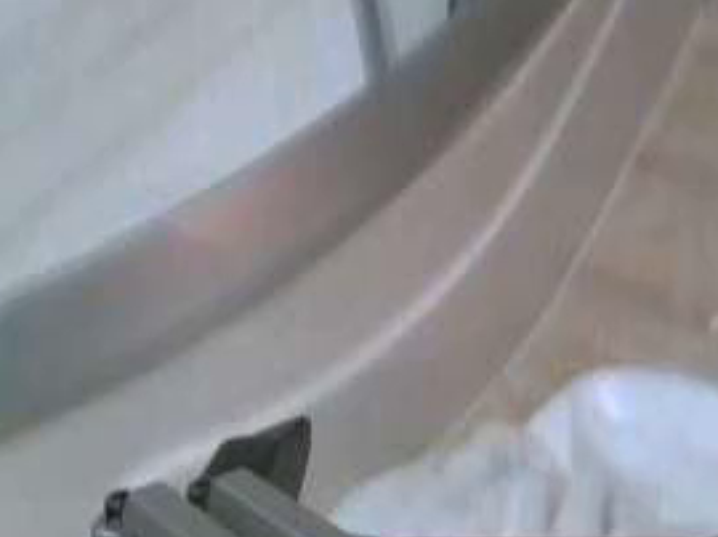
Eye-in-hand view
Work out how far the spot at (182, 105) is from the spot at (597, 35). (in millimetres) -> Roughly 352 millimetres in a straight line.
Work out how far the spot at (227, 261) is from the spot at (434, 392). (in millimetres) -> Roughly 154 millimetres in a straight line.
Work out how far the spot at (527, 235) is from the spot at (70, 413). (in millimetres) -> Roughly 299 millimetres in a straight line.
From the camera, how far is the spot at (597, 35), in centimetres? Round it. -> Roughly 65 centimetres.
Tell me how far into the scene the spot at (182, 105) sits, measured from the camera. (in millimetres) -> Looks like 754 millimetres.
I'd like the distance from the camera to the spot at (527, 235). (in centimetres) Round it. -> That's 59 centimetres.
